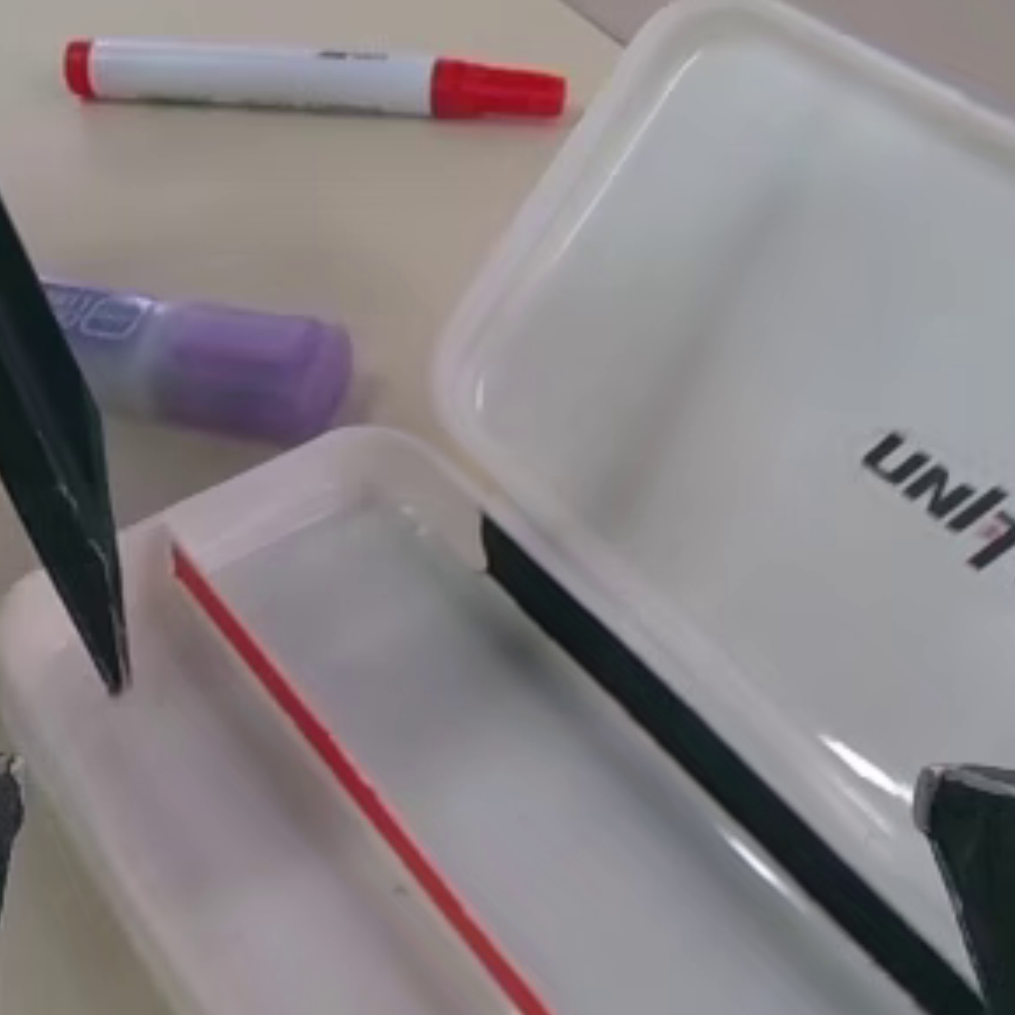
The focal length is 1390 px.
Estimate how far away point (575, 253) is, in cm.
24.0
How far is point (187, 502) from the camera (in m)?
0.252
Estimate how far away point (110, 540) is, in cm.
18.9
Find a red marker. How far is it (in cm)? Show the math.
Pixel: (113, 71)
Edges: (64, 66), (563, 92)
Size in pixels = √((563 − 64)² + (92 − 66)²) = 500 px
Physical size ≈ 12.7 cm
Depth = focal length × physical size ÷ size in pixels = 1390 × 12.7 ÷ 500 = 35.3 cm
